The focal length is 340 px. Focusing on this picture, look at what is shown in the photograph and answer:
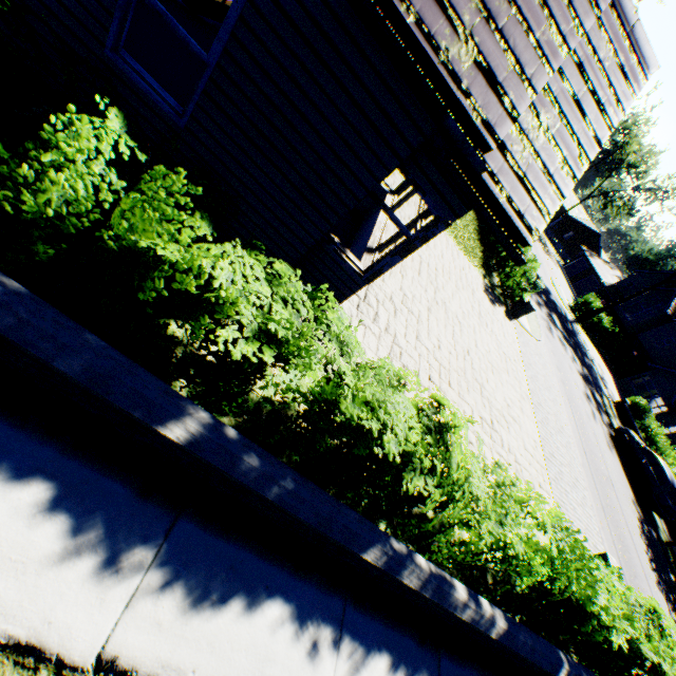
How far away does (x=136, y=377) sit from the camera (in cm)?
267

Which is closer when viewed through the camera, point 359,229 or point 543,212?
point 543,212

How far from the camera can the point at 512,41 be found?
330cm

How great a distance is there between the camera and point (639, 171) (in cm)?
4922

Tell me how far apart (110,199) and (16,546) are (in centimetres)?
249

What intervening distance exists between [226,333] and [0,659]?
2.45 meters

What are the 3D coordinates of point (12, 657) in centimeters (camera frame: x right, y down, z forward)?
(-207, 203, 214)

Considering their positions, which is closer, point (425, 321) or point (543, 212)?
point (543, 212)

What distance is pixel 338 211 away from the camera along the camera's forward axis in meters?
4.36

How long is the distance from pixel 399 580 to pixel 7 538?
3.49 m

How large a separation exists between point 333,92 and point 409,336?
539cm

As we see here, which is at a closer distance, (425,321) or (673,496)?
(425,321)

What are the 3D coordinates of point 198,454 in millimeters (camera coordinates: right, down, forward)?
(-1160, 967, 2801)

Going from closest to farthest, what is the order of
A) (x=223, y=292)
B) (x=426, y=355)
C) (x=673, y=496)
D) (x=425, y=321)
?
1. (x=223, y=292)
2. (x=426, y=355)
3. (x=425, y=321)
4. (x=673, y=496)

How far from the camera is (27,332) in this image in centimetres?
234

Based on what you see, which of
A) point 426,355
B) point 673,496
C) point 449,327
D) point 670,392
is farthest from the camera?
point 670,392

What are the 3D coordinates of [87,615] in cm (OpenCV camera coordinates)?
(-182, 201, 245)

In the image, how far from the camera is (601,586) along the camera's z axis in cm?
493

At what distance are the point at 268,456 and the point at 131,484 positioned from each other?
3.91 feet

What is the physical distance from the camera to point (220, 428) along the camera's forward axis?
2.98m

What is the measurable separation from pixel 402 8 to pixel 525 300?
1535 cm

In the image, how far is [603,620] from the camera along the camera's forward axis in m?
4.47

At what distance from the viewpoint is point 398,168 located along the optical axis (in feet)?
14.3
